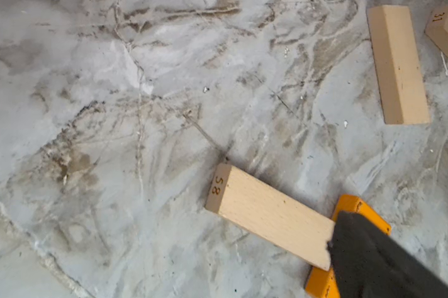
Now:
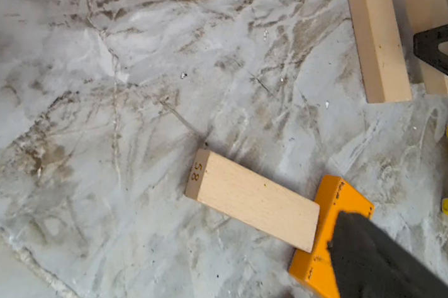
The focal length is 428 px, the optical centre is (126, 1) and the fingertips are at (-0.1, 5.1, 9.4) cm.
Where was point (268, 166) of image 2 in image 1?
[287, 183]
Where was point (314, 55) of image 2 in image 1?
[333, 74]
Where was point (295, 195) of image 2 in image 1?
[313, 212]
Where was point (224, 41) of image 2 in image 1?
[246, 57]
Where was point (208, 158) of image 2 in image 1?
[229, 172]
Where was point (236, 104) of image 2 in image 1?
[256, 119]
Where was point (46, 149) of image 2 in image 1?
[72, 157]
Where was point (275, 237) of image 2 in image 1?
[293, 253]
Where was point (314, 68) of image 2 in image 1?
[333, 87]
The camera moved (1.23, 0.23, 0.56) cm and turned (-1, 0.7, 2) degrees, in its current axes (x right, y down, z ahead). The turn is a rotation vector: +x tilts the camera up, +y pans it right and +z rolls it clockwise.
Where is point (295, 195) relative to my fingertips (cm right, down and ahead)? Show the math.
In image 1: (313, 212)
Lens distortion: small
With the camera's turn undone = (313, 212) rotated by (1, -0.7, -2) degrees = (312, 195)
Parallax in x = 312 - 295 = 17 px
Pixels from centre = 312 - 126 = 186 px
Depth = (focal length × move right - pixels from centre × move ahead) / parallax = (428 × 1.23 - 186 × 0.56) / 17 = (526.44 - 104.16) / 17 = 422.28 / 17 = 24.8 cm
Right of the camera ≈ 9.8 cm
Down from the camera ≈ 10.4 cm
From the fingertips = (right, down, depth) - fingertips = (9.8, 10.4, 24.8) - (-0.1, 5.1, 9.4) = (9.9, 5.3, 15.4) cm
Between the fingers? no
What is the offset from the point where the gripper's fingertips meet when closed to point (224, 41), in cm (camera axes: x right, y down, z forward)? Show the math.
In image 1: (246, 57)
Lens distortion: small
With the camera's turn undone = (246, 57) rotated by (1, -0.7, -2) degrees = (242, 45)
Parallax in x = 242 - 224 = 18 px
Pixels from centre = 242 - 126 = 116 px
Depth = (focal length × move right - pixels from centre × move ahead) / parallax = (428 × 1.23 - 116 × 0.56) / 18 = (526.44 - 64.96) / 18 = 461.48 / 18 = 25.6 cm
Right of the camera ≈ 5.8 cm
Down from the camera ≈ 2.2 cm
From the fingertips = (right, down, depth) - fingertips = (5.8, 2.2, 25.6) - (-0.1, 5.1, 9.4) = (5.9, -2.9, 16.2) cm
Between the fingers? no
